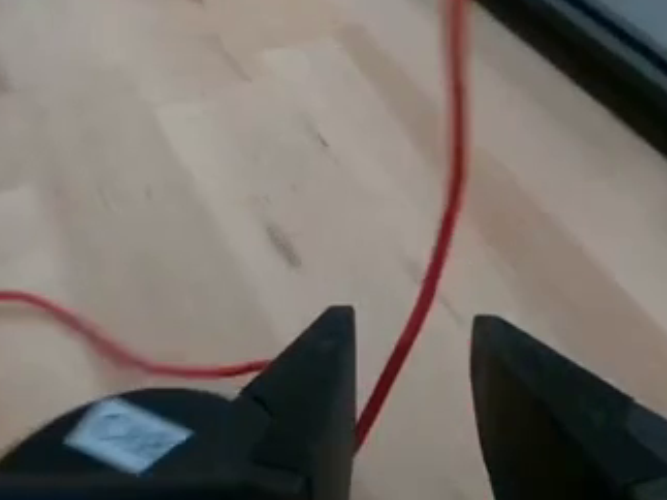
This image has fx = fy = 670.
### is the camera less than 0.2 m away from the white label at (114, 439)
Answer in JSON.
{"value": true}

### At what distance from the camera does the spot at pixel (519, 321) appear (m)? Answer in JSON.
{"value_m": 0.172}

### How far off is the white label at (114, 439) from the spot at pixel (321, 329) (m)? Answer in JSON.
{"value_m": 0.044}

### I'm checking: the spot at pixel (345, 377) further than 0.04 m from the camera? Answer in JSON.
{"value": true}

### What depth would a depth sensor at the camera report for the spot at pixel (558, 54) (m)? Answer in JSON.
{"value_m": 0.241}

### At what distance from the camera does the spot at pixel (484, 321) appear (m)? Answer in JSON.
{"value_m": 0.103}

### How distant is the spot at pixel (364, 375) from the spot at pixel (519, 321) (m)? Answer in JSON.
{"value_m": 0.043}

